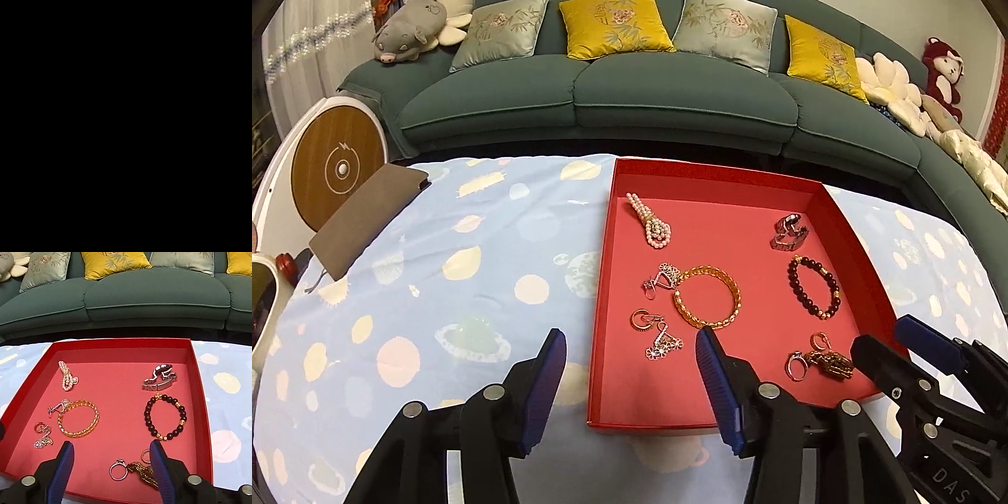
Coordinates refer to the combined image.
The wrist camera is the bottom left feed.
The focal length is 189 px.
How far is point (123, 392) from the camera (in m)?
0.280
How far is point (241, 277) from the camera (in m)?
0.716
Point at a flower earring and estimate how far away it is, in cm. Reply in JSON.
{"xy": [43, 441], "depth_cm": 23.4}
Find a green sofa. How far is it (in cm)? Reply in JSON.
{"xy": [157, 297], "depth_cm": 74.5}
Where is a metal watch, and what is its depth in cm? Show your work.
Position in the image: (160, 378)
Endpoints: (152, 372), (168, 388)
Size in pixels = √((168 − 152)² + (388 − 372)²) = 23 px
Physical size ≈ 3.3 cm
Depth = focal length × physical size ÷ size in pixels = 189 × 3.3 ÷ 23 = 27.1 cm
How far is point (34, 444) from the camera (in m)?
0.235
